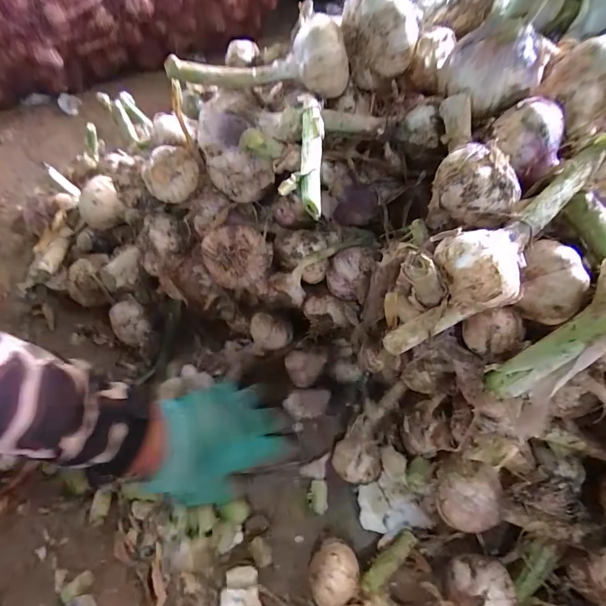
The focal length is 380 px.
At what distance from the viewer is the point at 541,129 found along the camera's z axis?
0.721 feet

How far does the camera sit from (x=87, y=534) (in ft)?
1.129

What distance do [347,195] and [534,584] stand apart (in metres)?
0.337

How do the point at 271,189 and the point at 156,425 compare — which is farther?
the point at 271,189

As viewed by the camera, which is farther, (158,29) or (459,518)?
(158,29)

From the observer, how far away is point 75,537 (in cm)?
34.4

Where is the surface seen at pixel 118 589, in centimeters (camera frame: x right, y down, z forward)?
(-15.7, 24.5, 32.1)

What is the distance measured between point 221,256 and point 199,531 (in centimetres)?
23.5

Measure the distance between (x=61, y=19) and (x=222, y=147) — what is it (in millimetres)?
604

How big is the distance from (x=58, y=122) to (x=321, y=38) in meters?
0.696

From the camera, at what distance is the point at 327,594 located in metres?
0.281

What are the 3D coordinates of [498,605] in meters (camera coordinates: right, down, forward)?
(0.140, 0.217, 0.269)

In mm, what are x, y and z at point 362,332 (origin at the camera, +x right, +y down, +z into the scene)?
(52, 26, 330)

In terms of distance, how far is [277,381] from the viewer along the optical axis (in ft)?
1.310

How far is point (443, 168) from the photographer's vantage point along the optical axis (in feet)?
0.700

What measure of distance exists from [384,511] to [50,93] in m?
0.891

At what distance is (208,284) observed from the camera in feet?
1.297

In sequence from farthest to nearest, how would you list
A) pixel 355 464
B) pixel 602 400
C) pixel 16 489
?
pixel 16 489
pixel 355 464
pixel 602 400

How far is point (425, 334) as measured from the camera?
8.81 inches

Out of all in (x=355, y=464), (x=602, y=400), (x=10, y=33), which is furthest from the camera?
(x=10, y=33)

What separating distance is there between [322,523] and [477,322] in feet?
0.772

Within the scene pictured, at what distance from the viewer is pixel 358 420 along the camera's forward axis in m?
0.336

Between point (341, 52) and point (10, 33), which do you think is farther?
point (10, 33)
